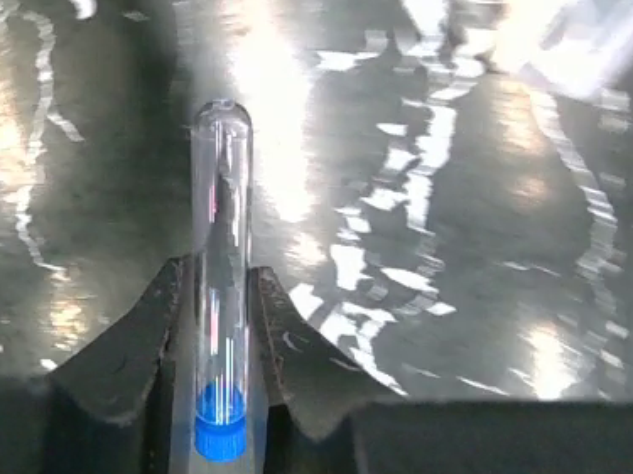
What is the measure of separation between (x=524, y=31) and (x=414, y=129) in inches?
1.53

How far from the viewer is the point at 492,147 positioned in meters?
0.20

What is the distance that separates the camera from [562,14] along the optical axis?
0.17 meters

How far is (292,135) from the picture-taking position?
18.0 cm

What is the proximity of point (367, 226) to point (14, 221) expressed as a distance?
0.10m

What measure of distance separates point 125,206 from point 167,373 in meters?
0.10

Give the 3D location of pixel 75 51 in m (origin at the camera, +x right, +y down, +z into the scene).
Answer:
(-0.060, -0.046, 0.156)

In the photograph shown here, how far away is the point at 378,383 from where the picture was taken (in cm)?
8.3

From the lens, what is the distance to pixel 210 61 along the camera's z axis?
166 millimetres

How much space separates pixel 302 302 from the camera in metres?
0.20

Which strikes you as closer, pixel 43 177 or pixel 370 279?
pixel 43 177

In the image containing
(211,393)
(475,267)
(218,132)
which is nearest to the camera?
(218,132)

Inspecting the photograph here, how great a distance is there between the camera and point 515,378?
0.23 m

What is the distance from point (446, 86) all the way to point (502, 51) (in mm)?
18

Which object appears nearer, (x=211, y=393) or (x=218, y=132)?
(x=218, y=132)

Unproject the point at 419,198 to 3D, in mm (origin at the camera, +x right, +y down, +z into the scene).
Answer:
(30, -12, 197)

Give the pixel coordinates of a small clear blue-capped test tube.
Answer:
[221,177]

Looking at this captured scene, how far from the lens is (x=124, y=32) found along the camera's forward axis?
158mm
